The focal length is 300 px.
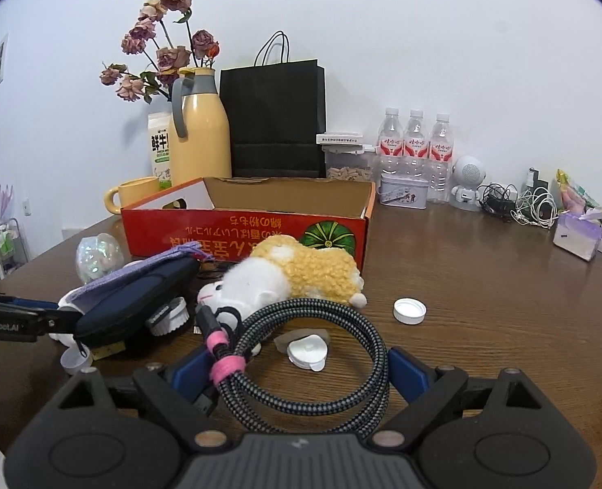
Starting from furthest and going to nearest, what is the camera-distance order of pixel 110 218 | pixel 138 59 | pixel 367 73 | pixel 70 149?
1. pixel 70 149
2. pixel 138 59
3. pixel 367 73
4. pixel 110 218

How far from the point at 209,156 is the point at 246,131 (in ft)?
0.478

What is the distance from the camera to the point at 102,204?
3.328ft

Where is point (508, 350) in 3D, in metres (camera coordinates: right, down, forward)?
(0.180, 0.086, 0.204)

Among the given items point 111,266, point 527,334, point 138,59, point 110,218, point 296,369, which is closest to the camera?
point 296,369

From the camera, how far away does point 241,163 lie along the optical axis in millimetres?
721

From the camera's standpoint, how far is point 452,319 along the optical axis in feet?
0.826

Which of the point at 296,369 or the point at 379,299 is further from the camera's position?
the point at 379,299

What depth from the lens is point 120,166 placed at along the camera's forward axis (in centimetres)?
93.6

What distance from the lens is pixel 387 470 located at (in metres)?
0.042

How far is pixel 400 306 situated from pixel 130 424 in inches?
9.66

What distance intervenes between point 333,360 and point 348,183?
0.354m

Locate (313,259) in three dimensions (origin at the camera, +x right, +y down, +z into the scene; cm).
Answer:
(1.1, 1.3, 25.3)

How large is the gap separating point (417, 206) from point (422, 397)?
0.620 m

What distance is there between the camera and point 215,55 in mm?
535

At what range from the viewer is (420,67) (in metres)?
0.632

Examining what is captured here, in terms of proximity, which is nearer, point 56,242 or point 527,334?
point 527,334

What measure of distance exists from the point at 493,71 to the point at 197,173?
78.0cm

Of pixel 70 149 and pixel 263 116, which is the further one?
pixel 70 149

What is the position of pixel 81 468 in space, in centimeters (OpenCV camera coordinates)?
(-4.1, 4.0, 3.3)

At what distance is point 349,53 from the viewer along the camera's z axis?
2.178ft

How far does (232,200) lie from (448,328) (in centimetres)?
45.2

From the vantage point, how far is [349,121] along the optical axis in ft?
2.405
